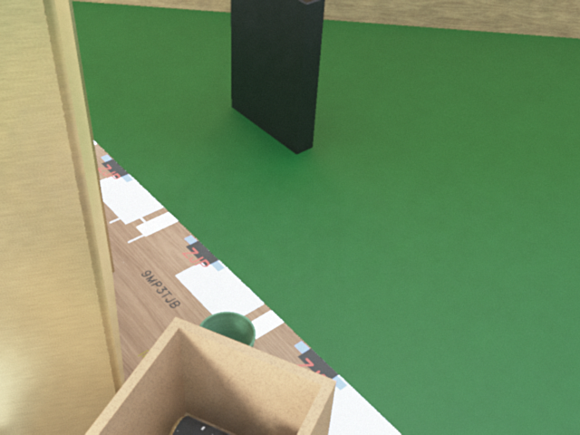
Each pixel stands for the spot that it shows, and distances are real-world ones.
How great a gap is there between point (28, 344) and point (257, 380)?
0.251 metres

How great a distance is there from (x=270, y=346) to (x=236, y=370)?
20.1cm

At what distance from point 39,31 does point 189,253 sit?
0.652 metres

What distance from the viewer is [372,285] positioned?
206.0 centimetres

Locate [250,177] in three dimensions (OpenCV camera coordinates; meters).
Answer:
(-0.133, -0.136, 2.415)

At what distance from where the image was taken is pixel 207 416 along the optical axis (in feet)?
2.968

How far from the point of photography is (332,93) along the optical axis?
9.350 feet

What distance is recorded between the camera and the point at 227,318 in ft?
3.145

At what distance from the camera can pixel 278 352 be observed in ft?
3.302

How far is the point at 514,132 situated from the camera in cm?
269.7

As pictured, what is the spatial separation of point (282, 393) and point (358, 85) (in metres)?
2.246

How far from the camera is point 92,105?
8.876 feet

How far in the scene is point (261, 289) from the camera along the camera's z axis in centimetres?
202.5

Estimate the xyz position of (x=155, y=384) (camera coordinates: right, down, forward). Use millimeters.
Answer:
(-151, 188, 799)

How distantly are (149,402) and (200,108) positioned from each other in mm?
2035

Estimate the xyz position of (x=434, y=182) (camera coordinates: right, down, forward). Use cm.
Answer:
(49.0, -11.8, 244.1)

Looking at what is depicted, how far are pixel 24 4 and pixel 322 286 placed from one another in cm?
159.9

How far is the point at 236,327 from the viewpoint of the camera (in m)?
0.964
